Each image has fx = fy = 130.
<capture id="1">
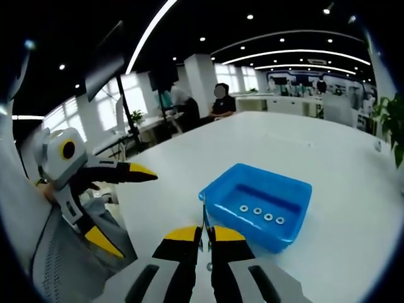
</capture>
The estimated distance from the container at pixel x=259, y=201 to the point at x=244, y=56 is 5.65 m.
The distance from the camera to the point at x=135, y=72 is 3.16 m.
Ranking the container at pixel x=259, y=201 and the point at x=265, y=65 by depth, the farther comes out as the point at x=265, y=65.
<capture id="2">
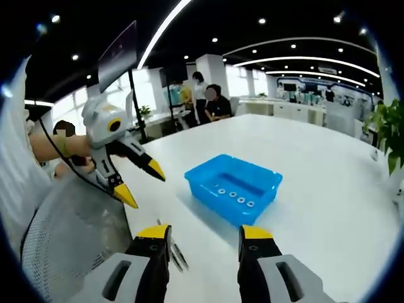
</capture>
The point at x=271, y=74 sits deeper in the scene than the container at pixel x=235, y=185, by 4.81 m.
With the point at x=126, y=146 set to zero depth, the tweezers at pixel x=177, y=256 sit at -0.06 m.
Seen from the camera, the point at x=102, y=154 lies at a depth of 0.19 m.
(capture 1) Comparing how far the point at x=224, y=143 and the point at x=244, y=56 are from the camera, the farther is the point at x=244, y=56.
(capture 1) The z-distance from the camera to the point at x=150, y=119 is 2.82 m.
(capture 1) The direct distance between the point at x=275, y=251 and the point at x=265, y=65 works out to 7.03 m.
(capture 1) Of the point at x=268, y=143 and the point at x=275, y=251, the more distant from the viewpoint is the point at x=268, y=143.
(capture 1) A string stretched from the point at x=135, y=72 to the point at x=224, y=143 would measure 4.43 m.
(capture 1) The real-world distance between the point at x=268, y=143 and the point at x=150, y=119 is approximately 2.93 m.
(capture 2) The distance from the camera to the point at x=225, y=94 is 4.05 m.
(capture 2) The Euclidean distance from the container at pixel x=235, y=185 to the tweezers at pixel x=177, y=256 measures 0.20 m.
